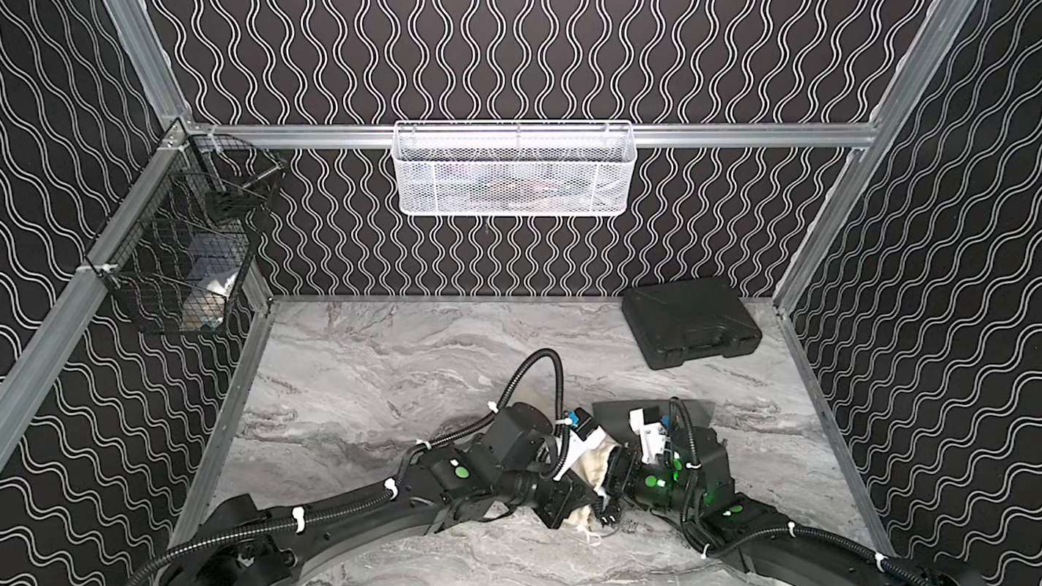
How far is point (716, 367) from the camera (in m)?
1.117
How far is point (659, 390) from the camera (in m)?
1.077
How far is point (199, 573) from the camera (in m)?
0.450
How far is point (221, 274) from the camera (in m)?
0.851
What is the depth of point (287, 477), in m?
0.965
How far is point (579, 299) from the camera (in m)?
1.257
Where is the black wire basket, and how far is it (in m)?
(204, 188), 0.979 m
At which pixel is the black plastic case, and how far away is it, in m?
(676, 321), 1.119 m
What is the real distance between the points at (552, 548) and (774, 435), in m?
0.473
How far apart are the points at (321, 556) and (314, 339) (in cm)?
75.9
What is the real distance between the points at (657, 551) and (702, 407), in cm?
27.0
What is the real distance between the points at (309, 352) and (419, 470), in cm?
65.2
